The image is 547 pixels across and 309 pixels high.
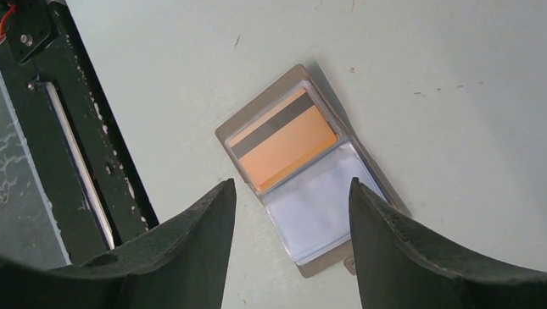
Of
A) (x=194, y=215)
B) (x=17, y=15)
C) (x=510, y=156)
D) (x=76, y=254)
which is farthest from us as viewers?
(x=17, y=15)

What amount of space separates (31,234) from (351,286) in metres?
0.39

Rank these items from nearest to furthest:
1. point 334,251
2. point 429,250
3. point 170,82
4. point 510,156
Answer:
point 429,250
point 510,156
point 334,251
point 170,82

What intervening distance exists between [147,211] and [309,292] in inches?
7.52

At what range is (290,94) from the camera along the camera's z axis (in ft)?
1.02

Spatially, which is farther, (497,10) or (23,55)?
(23,55)

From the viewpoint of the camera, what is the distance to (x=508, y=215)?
0.855ft

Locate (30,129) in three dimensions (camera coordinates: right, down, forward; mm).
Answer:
(-295, -31, 460)

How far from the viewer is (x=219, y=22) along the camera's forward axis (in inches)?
14.08

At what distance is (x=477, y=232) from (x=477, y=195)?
0.03m

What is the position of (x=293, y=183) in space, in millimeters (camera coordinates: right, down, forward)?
(17, 25, 317)

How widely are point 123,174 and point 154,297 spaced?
0.37 meters

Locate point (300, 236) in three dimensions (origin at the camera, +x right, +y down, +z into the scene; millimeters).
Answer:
(24, 70, 314)

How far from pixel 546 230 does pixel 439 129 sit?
0.10m

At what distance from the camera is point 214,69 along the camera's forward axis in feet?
1.18

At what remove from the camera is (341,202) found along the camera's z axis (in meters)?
0.30

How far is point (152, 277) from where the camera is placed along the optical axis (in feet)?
0.21

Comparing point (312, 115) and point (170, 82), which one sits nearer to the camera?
point (312, 115)

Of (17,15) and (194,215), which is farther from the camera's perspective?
(17,15)

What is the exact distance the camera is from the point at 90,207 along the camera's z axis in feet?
1.39

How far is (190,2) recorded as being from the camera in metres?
0.37

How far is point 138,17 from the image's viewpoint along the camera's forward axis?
39.8 cm

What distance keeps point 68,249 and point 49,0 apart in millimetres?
298
